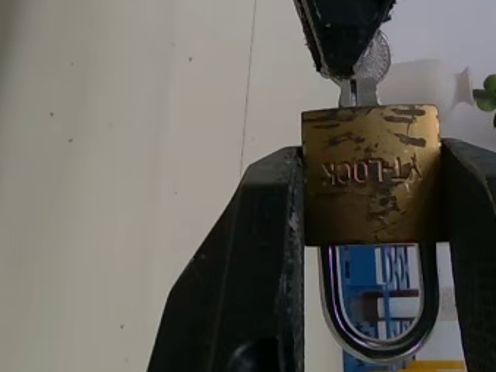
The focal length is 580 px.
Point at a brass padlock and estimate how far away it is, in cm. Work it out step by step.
Position in the image: (369, 157)
Opposite edges: (370, 108), (374, 242)
Size in the image = sqrt((374 - 370)^2 + (242 - 108)^2) = 134 px
Physical size: about 2.3 cm
Depth = focal length * physical size / size in the image = 580 * 2.3 / 134 = 10.0 cm
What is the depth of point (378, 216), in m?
0.097
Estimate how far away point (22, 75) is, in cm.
20.4
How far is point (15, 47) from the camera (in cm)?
20.2
